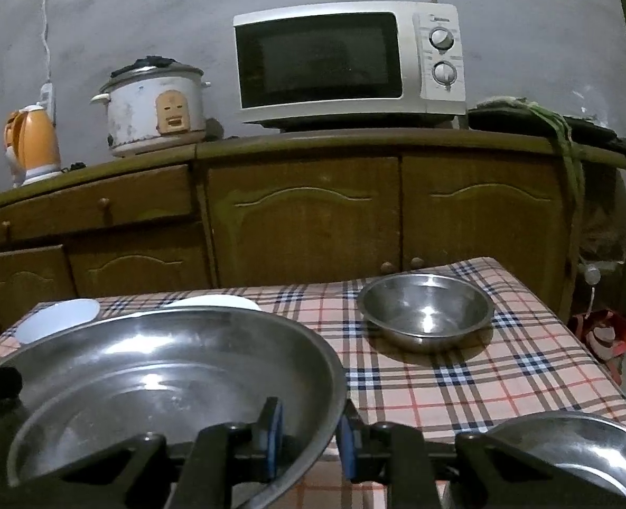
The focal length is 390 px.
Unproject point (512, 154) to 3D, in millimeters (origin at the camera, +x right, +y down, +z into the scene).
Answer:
(381, -206, 677)

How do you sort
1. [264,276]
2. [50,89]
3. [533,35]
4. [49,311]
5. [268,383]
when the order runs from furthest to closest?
[50,89], [533,35], [264,276], [49,311], [268,383]

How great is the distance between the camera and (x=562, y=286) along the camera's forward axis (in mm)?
742

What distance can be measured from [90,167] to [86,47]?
0.769m

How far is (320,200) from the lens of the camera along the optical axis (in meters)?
0.745

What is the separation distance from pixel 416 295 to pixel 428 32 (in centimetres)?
54.8

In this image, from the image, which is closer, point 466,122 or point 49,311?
point 49,311

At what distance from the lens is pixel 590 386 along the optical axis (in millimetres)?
325

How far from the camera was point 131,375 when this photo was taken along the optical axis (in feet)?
0.677

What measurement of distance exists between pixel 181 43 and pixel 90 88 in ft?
1.266

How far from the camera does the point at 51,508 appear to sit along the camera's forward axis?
0.045m

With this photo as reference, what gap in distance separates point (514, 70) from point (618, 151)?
52.8 centimetres

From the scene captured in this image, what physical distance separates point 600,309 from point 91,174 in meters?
1.364

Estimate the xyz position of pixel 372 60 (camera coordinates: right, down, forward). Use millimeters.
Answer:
(120, -398, 727)

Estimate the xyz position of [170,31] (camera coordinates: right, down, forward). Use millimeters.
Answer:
(-466, -772, 1120)

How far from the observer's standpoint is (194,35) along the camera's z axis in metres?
1.121

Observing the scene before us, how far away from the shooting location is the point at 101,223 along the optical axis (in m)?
0.778

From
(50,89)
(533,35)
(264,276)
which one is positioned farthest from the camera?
(50,89)

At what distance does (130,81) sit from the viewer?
84.1cm

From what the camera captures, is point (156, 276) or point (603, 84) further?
point (603, 84)

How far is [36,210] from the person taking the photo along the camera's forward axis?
790 mm

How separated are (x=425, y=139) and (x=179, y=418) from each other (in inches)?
25.59

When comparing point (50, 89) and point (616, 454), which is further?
point (50, 89)
